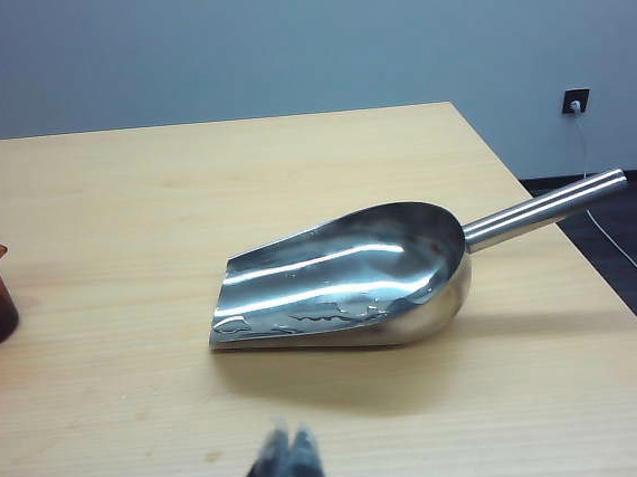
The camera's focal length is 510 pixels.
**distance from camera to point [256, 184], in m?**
0.520 m.

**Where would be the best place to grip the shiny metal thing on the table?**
By its cylindrical handle

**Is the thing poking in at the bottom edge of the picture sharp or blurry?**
It looks blurry, while the middle of the picture is fairly clear.

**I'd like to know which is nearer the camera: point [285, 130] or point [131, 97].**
Point [285, 130].

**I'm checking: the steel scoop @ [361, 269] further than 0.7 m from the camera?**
No.

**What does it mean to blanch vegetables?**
Boil them briefly, then cool them in ice water

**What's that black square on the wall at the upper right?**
A power outlet with a white plug in it

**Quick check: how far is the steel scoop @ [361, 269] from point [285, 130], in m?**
0.351 m.

